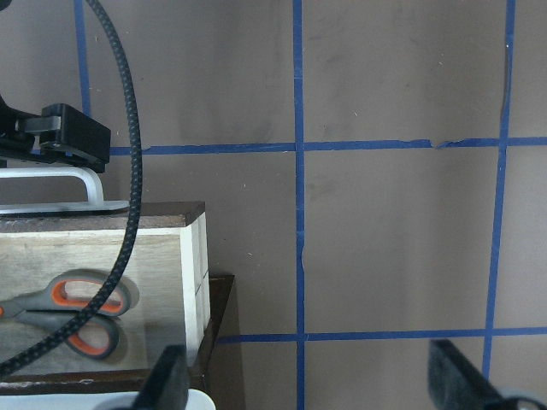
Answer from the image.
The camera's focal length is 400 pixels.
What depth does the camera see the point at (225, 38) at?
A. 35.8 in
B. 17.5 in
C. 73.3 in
B.
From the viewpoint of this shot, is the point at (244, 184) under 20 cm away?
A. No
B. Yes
A.
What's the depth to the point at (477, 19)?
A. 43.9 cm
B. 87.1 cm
A.
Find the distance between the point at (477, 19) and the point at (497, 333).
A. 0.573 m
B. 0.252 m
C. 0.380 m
C.
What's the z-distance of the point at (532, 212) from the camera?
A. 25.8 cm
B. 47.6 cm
B.
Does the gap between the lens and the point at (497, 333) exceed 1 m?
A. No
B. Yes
A.
